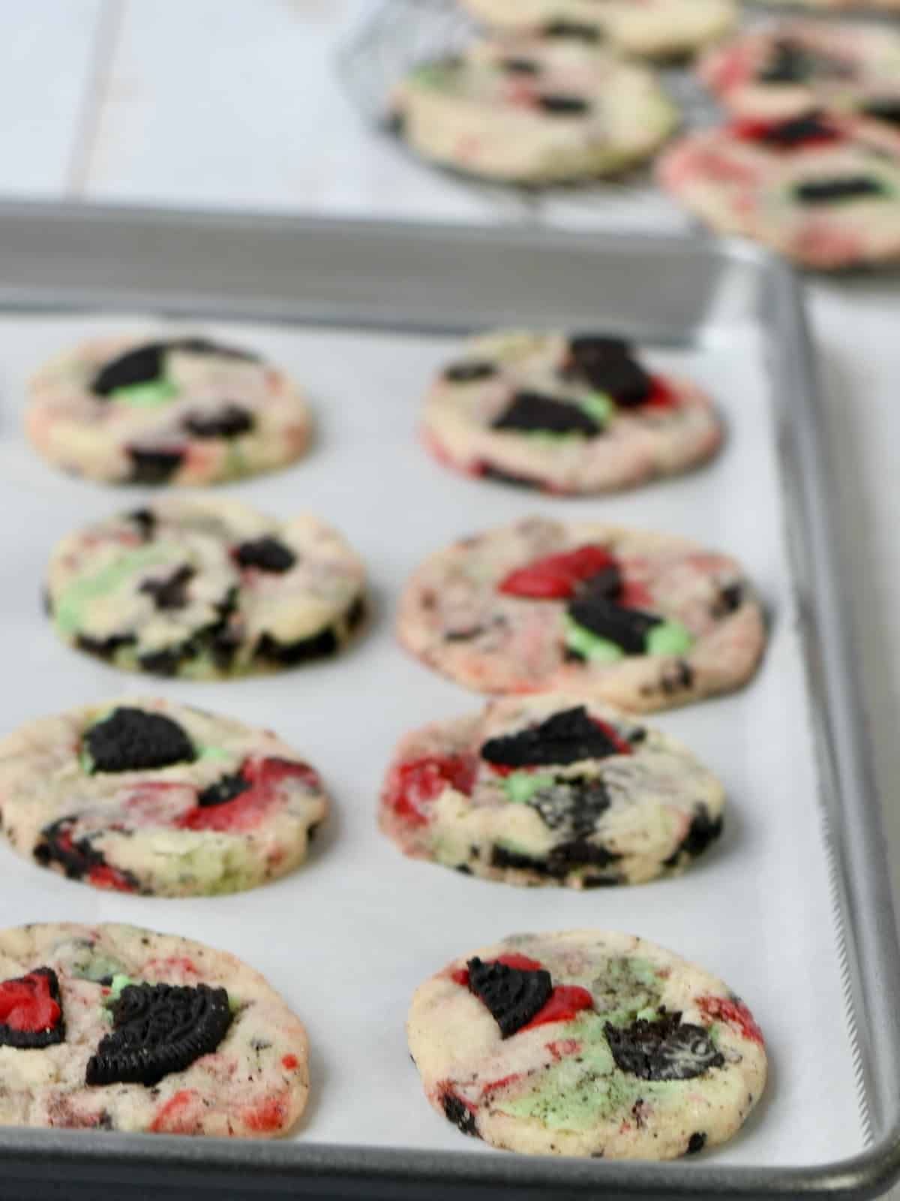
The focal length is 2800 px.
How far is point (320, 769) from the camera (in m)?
0.570
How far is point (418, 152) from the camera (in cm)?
80.5
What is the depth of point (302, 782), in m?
0.554
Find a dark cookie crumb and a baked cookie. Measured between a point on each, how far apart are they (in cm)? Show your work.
Dark cookie crumb: pixel (159, 1032), depth ≈ 48.9 cm
Baked cookie: pixel (585, 615), depth ≈ 60.1 cm
Offset across the image ≈ 10.8 cm
Depth offset = 60.1 - 48.9 = 11.2 cm
Straight-line distance = √(offset across the image² + depth offset²) = √(10.8² + 11.2²) = 15.6 cm
